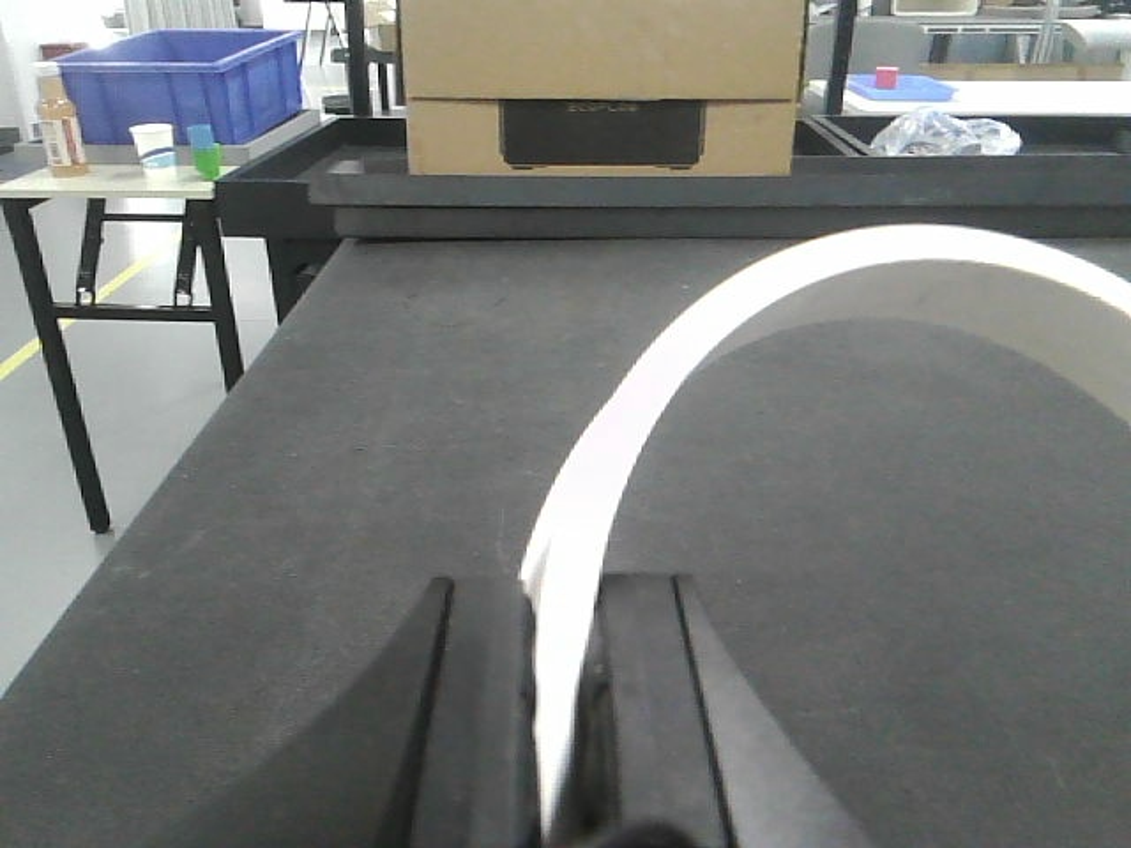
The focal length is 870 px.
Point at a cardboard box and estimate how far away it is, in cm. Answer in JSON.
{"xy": [601, 80], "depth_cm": 101.5}
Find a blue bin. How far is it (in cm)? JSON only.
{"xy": [179, 80], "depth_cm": 157.5}
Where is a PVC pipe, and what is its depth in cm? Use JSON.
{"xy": [744, 311], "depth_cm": 13.7}
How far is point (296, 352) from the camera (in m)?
0.788
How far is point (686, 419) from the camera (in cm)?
66.3
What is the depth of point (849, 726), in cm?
40.0
